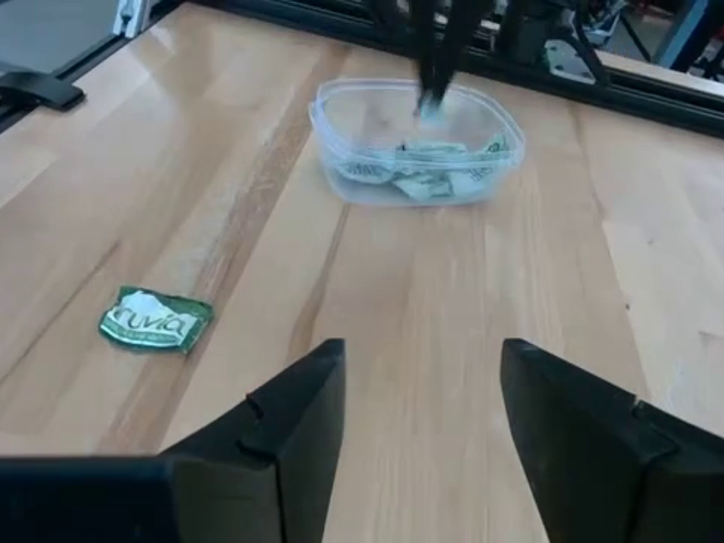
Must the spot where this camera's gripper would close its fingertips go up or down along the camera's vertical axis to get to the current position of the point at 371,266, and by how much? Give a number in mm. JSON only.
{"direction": "up", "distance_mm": 22}

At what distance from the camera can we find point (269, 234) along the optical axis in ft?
0.98

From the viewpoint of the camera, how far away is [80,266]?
0.26 meters

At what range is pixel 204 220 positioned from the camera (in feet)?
0.98

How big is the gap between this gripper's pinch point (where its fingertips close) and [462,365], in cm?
15.3

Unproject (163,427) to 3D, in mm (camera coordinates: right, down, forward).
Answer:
(-83, 66, 208)

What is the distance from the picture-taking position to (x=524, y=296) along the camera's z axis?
0.971 ft

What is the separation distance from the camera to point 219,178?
327 mm

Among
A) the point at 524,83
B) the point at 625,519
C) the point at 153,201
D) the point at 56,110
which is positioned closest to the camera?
the point at 625,519

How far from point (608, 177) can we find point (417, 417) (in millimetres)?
302

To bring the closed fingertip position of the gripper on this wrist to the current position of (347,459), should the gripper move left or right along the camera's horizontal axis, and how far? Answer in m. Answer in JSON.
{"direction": "left", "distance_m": 0.020}

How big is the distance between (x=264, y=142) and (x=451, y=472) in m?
0.26

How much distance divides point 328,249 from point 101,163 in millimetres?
158

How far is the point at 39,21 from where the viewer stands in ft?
7.42

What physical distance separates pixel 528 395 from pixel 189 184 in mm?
279

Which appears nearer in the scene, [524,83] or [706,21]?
[524,83]

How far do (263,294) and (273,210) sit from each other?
7.1 centimetres

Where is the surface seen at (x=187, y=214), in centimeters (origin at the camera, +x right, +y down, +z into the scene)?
(-10.4, -3.4, 29.8)

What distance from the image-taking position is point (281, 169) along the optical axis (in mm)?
345

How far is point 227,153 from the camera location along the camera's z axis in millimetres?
348

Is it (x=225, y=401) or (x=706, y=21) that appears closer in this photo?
(x=225, y=401)

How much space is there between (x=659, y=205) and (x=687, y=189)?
0.178ft

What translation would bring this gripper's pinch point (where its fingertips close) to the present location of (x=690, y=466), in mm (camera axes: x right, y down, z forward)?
(24, 3, -54)

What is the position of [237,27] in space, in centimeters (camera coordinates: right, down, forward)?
(-12.6, -24.7, 50.0)

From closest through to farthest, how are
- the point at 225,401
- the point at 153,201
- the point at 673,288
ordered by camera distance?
the point at 225,401 → the point at 153,201 → the point at 673,288

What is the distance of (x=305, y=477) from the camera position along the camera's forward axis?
0.07 meters

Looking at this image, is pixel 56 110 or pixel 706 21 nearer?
pixel 56 110
